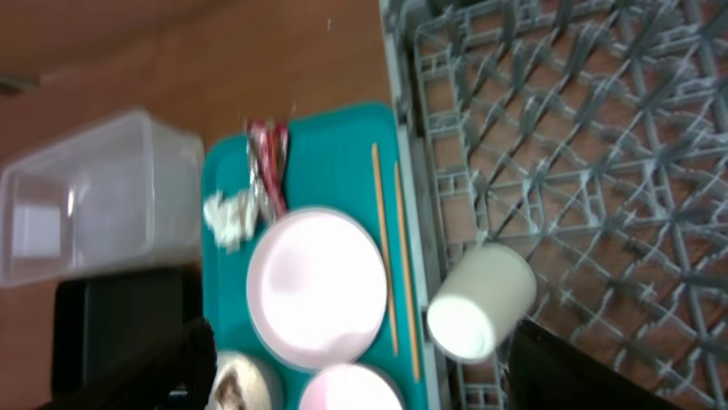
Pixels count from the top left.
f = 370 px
**Question:** Is the gap between the gripper fingertips and the pink bowl located at (316, 278) larger than 0.2m, measured in a straight line?
**Answer:** Yep.

**Question:** The chopstick located at (375, 148) left of the jaws?
**Answer:** Nope.

**Question:** Picture-wise, does getting the chopstick located at (375, 148) to the pink bowl located at (316, 278) require moving it down or up?
**Answer:** Down.

**Question:** If the gripper moves 0.6m forward, will its fingertips undershoot the chopstick located at (375, 148)?
**Answer:** Nope.

